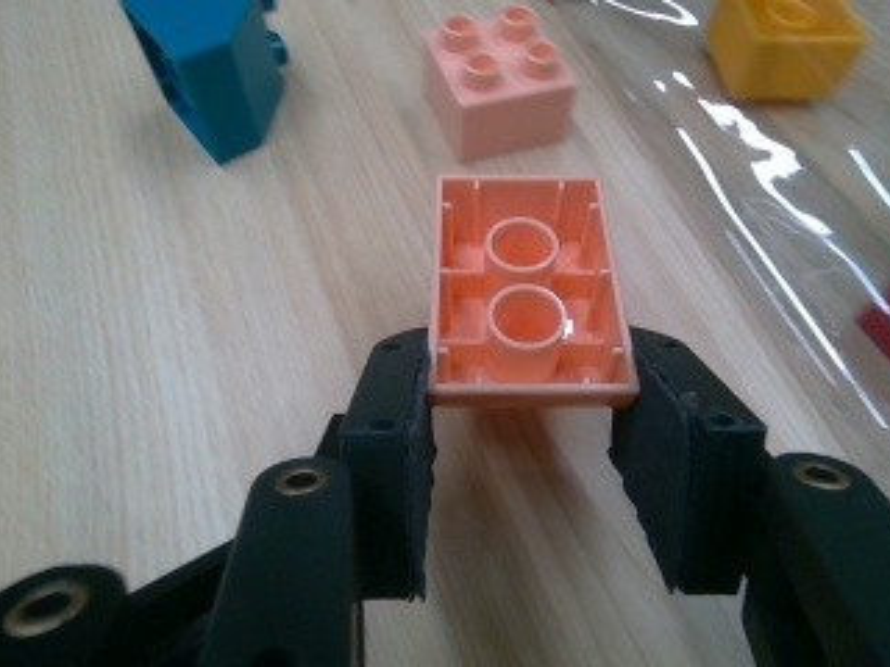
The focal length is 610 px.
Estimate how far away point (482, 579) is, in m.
0.111
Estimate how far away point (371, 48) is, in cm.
18.5
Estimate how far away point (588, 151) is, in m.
0.166
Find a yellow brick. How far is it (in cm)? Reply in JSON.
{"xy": [785, 45], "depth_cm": 16.1}
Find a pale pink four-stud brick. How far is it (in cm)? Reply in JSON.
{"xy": [499, 79], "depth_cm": 14.9}
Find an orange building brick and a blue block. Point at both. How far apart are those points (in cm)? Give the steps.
Orange building brick: at (527, 293), depth ≈ 8.1 cm
Blue block: at (212, 68), depth ≈ 13.6 cm
Difference across the image ≈ 8.6 cm
Depth difference = 13.6 - 8.1 = 5.5 cm
Total distance = √(difference across the image² + depth difference²) = √(8.6² + 5.5²) = 10.2 cm
